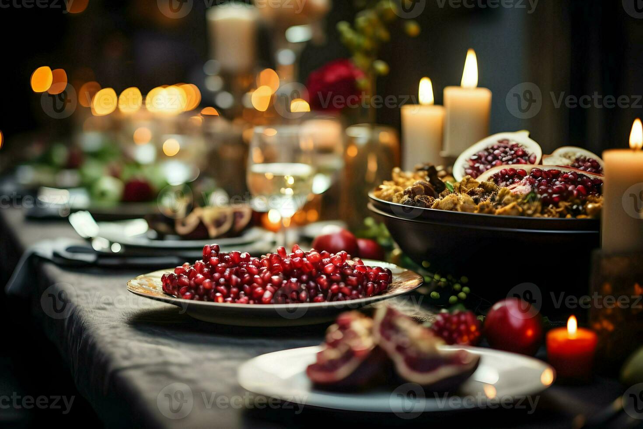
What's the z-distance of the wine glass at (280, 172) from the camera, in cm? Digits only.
133.4
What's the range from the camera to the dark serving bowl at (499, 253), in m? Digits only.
1.015
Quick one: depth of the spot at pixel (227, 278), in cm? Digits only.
101.4
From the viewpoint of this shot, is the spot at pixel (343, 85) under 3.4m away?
yes
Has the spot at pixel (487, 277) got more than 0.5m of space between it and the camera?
yes
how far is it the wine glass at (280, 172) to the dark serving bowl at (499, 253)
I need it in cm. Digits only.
40.7
